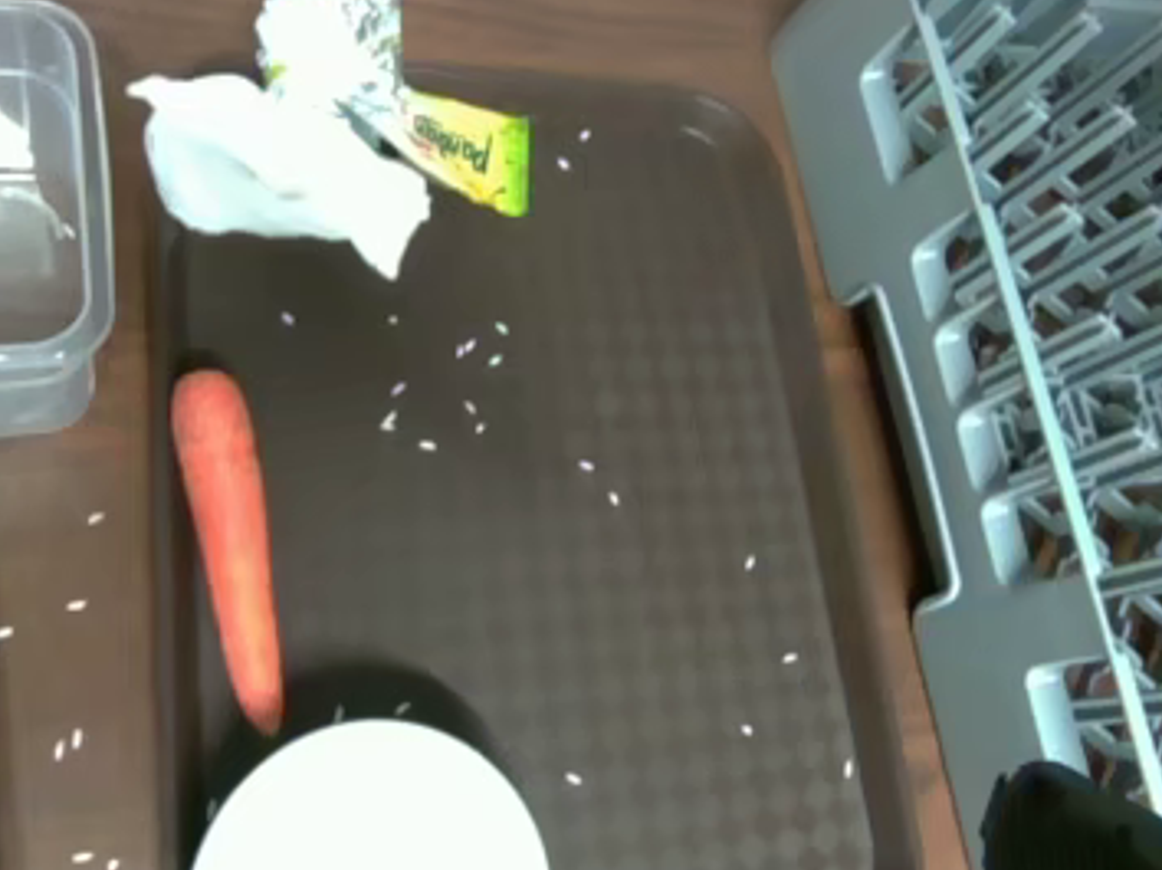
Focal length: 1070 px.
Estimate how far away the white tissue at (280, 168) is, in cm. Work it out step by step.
Physical span ~ 12.1 cm
Edges: (144, 135), (428, 205)
Apparent span = sqrt((428 - 144)**2 + (205 - 135)**2) = 292 px
Depth = focal length * physical span / apparent span = 1070 * 12.1 / 292 = 44.3 cm
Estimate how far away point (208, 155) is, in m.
0.437
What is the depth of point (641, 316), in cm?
49.4
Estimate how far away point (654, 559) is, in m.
0.457
